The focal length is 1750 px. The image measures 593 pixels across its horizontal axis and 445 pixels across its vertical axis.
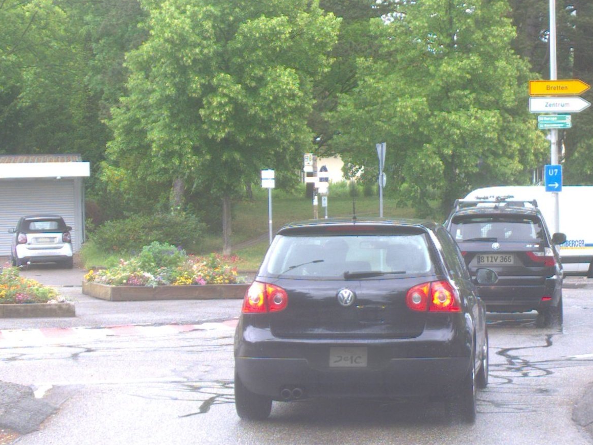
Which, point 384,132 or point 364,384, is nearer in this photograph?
point 364,384

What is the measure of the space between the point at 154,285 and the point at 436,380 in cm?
1738

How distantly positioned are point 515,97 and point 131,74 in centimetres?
1497

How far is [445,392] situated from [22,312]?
13588 millimetres

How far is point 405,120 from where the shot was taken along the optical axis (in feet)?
169

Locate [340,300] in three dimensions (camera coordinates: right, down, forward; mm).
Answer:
(300, 529, 11937)

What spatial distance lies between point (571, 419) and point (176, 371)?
16.7 ft

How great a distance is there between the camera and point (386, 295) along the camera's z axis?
38.7 feet

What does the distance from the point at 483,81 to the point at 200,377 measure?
3795cm

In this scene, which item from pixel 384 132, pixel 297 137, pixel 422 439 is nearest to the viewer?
pixel 422 439

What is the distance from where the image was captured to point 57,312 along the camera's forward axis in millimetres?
24612

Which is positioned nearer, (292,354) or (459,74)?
(292,354)

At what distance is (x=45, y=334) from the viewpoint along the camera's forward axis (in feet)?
74.0

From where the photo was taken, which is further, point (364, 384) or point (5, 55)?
point (5, 55)

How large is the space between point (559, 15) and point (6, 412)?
5765 centimetres

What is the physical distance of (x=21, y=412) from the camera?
494 inches

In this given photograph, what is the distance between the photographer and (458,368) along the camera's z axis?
11770mm

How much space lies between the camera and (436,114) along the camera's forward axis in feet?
169

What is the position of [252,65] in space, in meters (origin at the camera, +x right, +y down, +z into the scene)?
(-1.21, -4.32, 48.48)

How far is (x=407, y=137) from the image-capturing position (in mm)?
51511

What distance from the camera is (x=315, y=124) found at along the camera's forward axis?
166 ft

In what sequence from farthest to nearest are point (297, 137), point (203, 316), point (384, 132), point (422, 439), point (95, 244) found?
1. point (95, 244)
2. point (384, 132)
3. point (297, 137)
4. point (203, 316)
5. point (422, 439)

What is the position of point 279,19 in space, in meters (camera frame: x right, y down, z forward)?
(-0.46, -5.48, 47.54)
